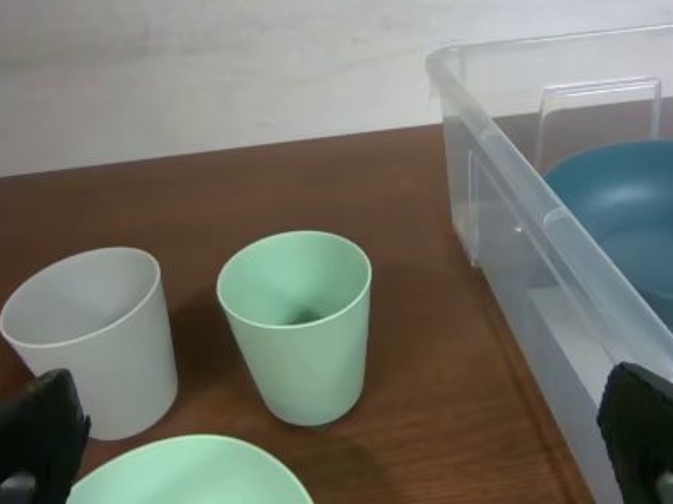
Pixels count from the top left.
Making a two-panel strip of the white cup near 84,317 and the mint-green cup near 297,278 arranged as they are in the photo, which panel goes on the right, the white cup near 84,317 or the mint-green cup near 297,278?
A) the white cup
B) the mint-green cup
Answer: B
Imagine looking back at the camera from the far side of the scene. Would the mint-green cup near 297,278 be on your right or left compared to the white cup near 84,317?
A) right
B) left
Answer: B
